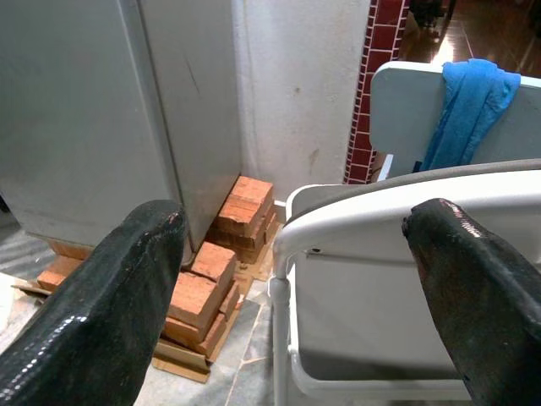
From where this photo was taken, how far away is the point at <326, 158>, in millimetres?
Approximately 966 millimetres
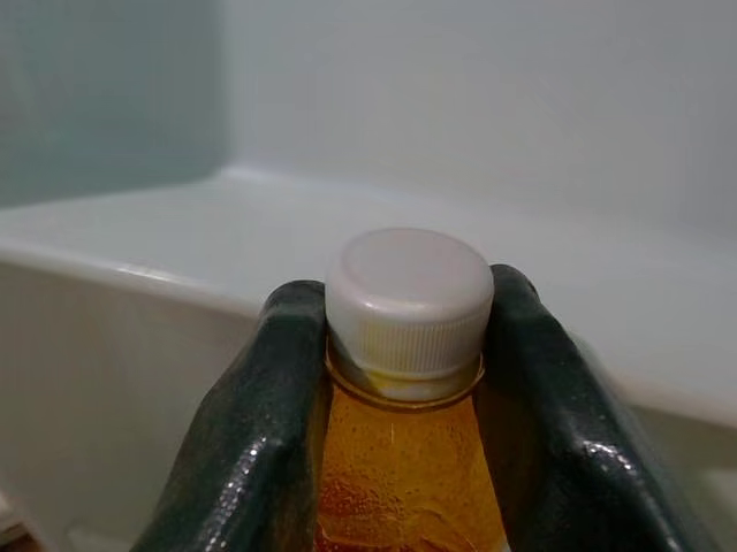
From where this photo was taken, how far away is the point at <291, 340>, in millimetres?
Approximately 69 millimetres
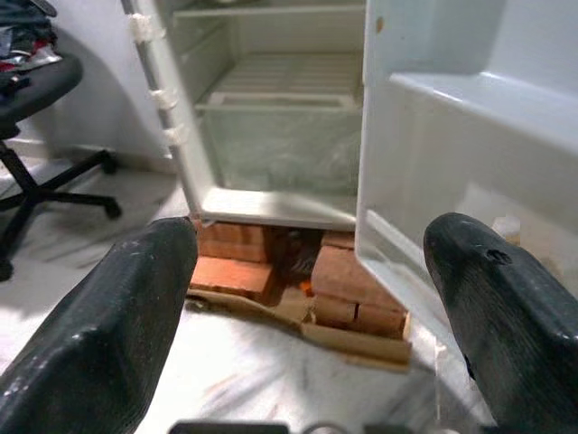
From where this photo was taken, how far away is the point at <286, 52>, in millimetres?
Approximately 897 millimetres
